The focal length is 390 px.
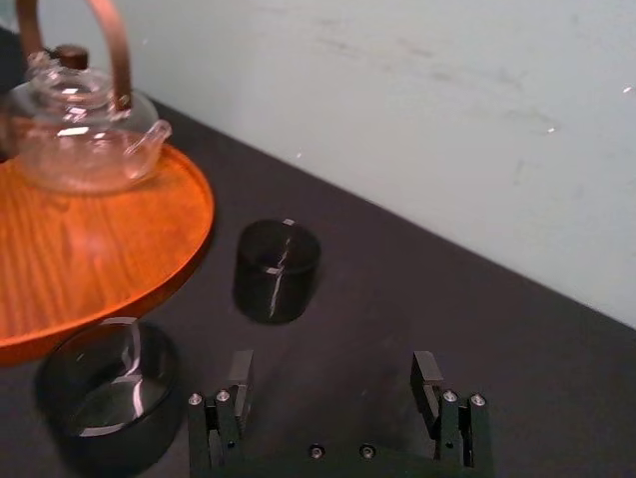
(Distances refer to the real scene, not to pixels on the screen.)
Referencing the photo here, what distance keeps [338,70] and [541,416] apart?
40.3 centimetres

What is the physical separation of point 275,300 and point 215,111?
38.4cm

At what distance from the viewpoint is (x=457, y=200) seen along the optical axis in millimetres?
471

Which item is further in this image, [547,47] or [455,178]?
[455,178]

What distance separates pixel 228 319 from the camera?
12.25 inches

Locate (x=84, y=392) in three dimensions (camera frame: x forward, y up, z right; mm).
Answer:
(228, -90, -137)

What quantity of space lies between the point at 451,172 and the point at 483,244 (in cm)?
9.9

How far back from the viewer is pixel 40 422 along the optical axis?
22.2cm

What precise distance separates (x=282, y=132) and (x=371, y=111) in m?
0.134

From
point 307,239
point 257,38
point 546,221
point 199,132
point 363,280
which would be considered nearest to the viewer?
point 307,239

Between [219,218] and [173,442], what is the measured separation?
231 mm

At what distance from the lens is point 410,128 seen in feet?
1.499

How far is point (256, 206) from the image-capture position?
446mm

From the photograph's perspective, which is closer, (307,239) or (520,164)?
(307,239)

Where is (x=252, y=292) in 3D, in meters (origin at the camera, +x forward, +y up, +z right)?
(0.302, -0.041, -0.051)

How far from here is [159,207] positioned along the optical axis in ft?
1.307

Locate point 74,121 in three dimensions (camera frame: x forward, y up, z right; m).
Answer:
(0.351, 0.105, -0.218)

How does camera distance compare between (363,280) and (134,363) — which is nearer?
(134,363)

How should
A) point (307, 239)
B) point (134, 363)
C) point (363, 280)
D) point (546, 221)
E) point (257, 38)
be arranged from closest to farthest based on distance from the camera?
point (134, 363), point (307, 239), point (363, 280), point (546, 221), point (257, 38)

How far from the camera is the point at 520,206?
44.0cm

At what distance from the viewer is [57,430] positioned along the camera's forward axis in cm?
18.1

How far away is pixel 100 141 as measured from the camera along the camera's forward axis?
0.359 meters

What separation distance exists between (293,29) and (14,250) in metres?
0.369
